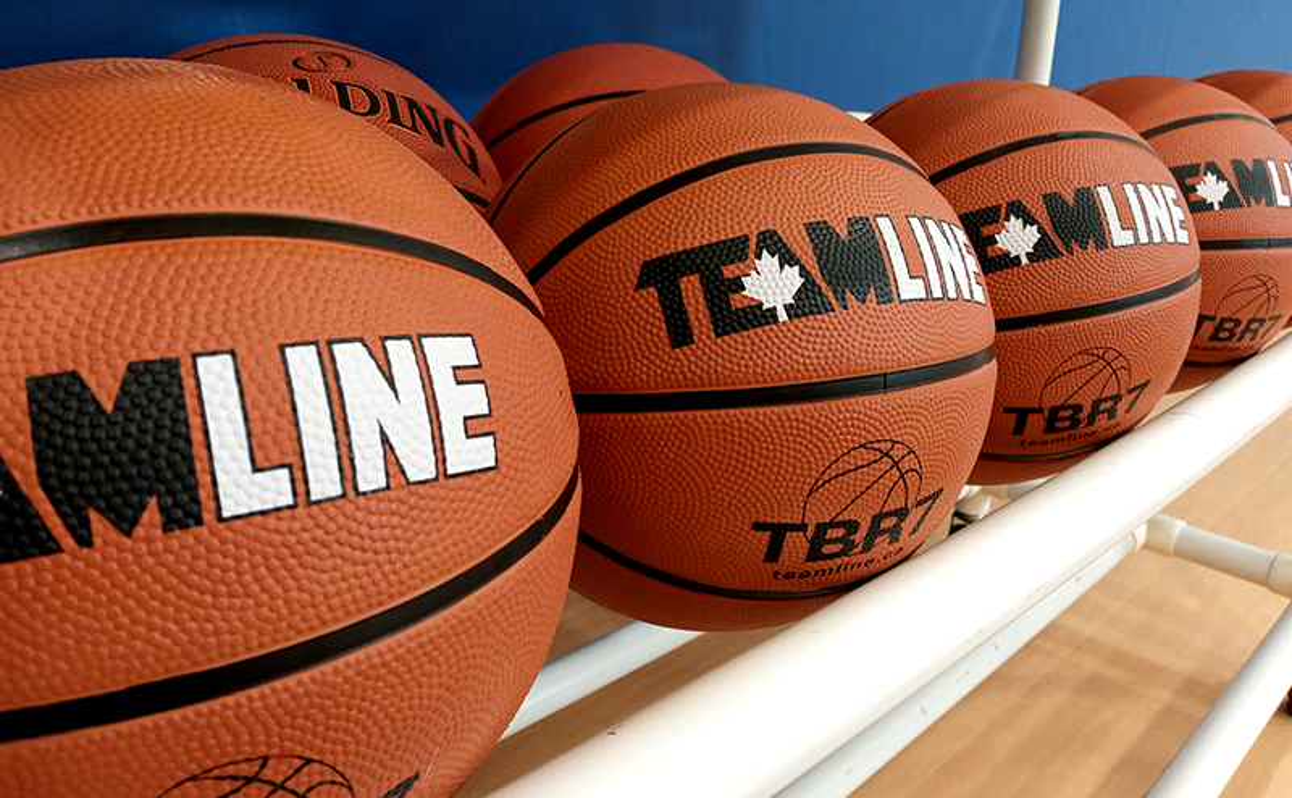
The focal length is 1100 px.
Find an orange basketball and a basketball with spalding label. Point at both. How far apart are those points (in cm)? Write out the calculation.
Orange basketball: pixel (750, 349), depth ≈ 45.1 cm
Basketball with spalding label: pixel (367, 99), depth ≈ 62.6 cm
Difference across the image ≈ 25.1 cm
Depth difference = 62.6 − 45.1 = 17.5 cm
Straight-line distance = √(difference across the image² + depth difference²) = √(25.1² + 17.5²) = 30.6 cm
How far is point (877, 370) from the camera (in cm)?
46.9
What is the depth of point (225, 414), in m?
0.315
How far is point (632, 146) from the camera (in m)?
0.495
